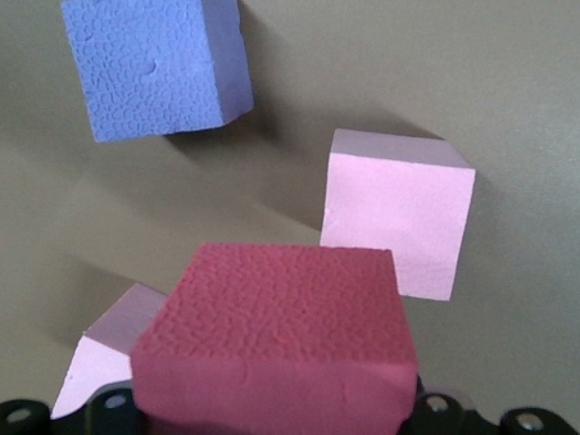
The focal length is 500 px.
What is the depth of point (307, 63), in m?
0.256
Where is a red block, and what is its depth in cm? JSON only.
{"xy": [276, 344], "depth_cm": 10.4}
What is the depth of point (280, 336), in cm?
10.6
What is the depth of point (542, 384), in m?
0.292
